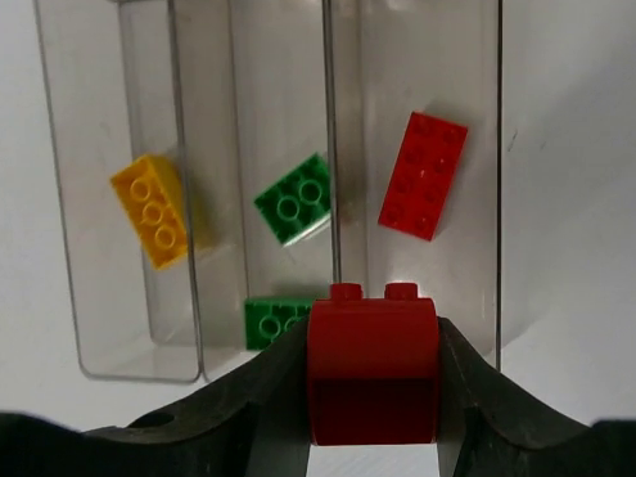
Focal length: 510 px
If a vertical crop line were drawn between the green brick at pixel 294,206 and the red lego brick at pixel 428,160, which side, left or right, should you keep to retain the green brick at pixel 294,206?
left
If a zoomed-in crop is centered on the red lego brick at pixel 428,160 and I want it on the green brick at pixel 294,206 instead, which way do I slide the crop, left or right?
left
